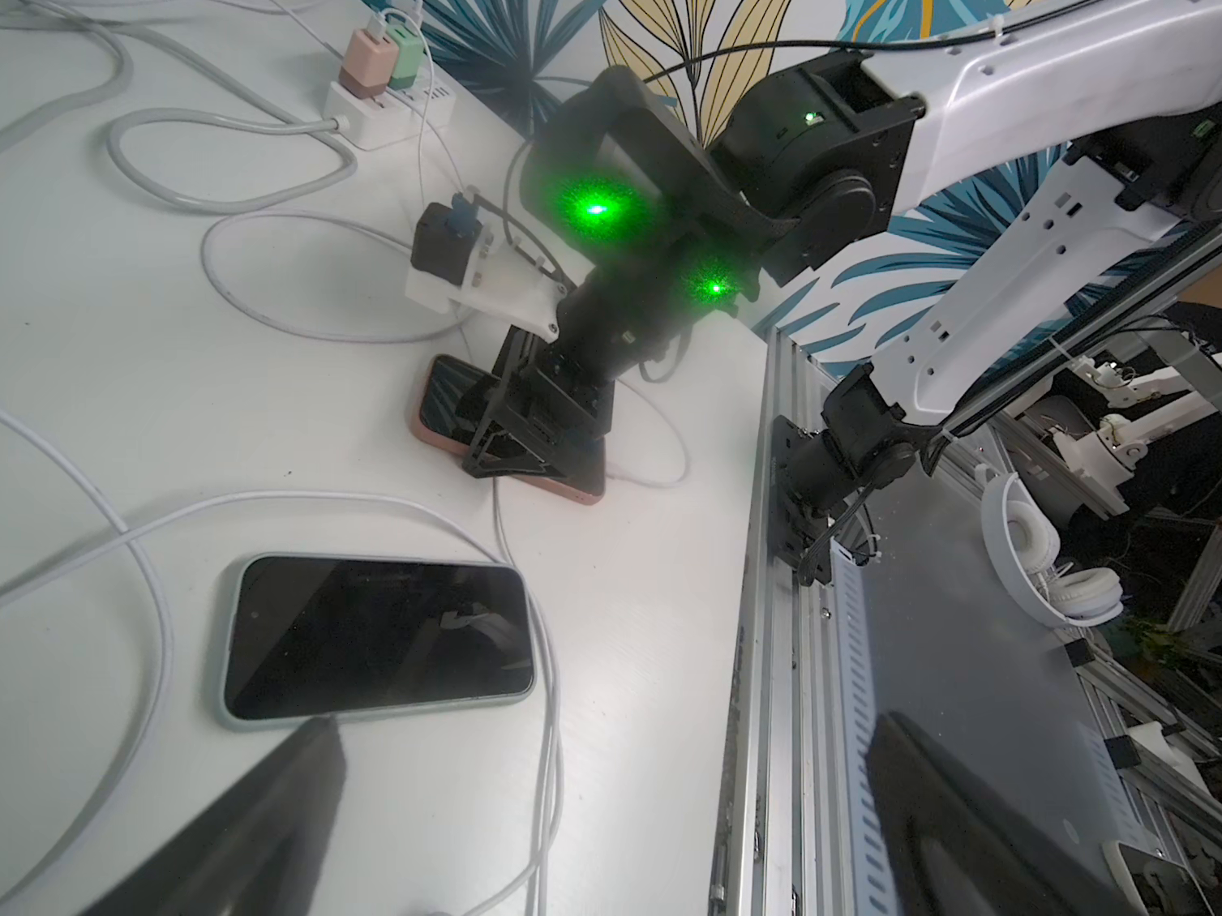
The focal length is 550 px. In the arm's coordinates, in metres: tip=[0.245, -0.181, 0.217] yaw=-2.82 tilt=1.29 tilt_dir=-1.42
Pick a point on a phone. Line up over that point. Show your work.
Phone: at (353, 637)
Spot straight below the gripper: (340, 888)
Error right in the image ~ -0.025 m (as if seen from straight overhead; perspective puts the point's pixel right of the landing spot)
Error up in the image ~ 0.090 m
Image right, in the arm's axes = (cos(yaw), sin(yaw)) = (cos(-2.82), sin(-2.82)) = (-0.949, -0.316)
Image up, in the arm's axes = (-sin(yaw), cos(yaw)) = (0.316, -0.949)
Move = error right * image right + error up * image up = -0.025 * (-0.949, -0.316) + 0.090 * (0.316, -0.949) = (0.052, -0.078) m
New position = tip + move = (0.245, -0.181) + (0.052, -0.078) = (0.297, -0.259) m
Distance to move = sqrt(0.052**2 + (-0.078)**2) = 0.094 m
Lined up already (within 0.02 m)? 0.094 >= 0.02, so no
